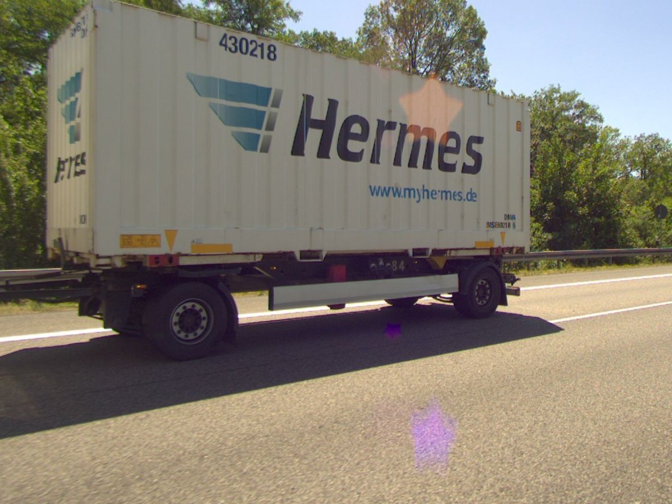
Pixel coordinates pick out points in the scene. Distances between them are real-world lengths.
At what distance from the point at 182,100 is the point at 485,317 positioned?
5.89 metres

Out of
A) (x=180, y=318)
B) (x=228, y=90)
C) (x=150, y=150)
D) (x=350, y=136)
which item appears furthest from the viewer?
(x=350, y=136)

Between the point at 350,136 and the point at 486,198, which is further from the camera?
the point at 486,198

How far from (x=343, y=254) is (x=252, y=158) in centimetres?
249

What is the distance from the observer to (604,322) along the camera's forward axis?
29.5ft

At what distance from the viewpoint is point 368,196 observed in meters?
8.27

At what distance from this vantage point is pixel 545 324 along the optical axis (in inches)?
348

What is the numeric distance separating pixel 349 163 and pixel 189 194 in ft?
7.65

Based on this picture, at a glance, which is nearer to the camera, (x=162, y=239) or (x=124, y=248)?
(x=162, y=239)

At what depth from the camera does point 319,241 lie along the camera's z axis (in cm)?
777

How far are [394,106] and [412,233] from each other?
6.06 ft

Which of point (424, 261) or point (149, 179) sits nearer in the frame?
point (149, 179)

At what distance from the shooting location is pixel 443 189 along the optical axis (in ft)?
30.0

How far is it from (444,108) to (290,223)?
336 cm

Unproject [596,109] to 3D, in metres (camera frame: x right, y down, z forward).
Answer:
(33.66, -17.76, 71.71)

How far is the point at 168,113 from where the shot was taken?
6616 millimetres

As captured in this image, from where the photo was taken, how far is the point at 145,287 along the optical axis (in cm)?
708

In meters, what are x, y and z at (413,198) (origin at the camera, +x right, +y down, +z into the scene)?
(1.18, -0.79, 8.75)

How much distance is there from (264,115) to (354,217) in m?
1.85

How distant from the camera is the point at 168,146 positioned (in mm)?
6624

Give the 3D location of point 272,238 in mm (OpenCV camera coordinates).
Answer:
(-787, -162, 7387)

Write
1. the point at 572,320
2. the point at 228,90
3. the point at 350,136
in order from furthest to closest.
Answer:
the point at 572,320
the point at 350,136
the point at 228,90

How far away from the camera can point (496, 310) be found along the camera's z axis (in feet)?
32.7
